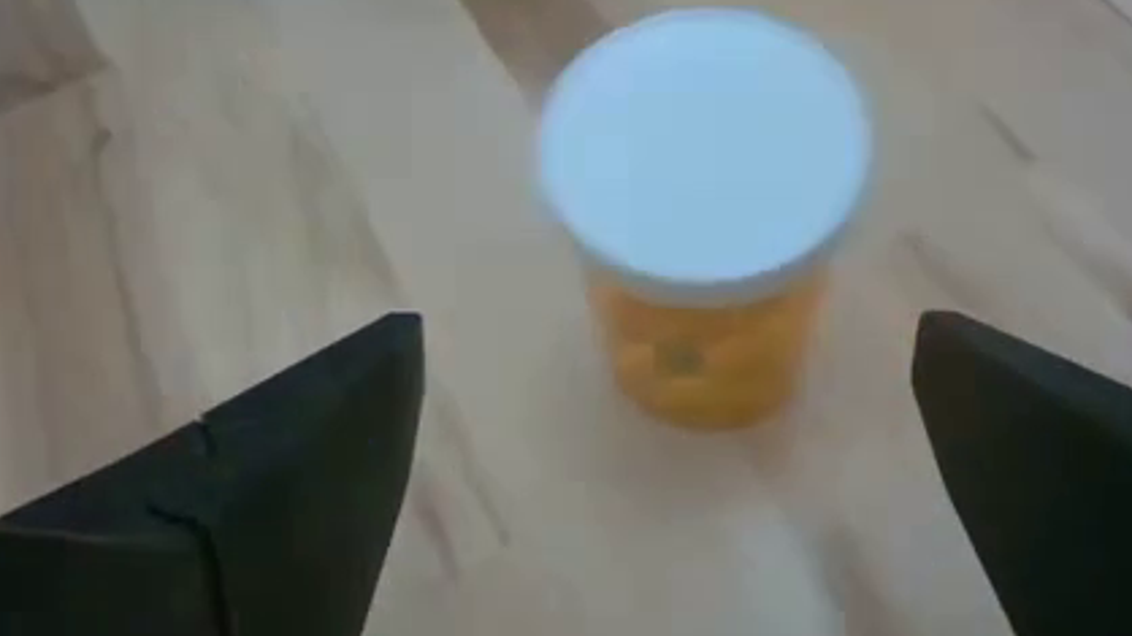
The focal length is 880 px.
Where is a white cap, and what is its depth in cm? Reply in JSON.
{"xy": [708, 125], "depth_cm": 11.7}
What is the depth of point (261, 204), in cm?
20.2
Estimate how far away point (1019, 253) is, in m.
0.173
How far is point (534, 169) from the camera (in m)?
0.198
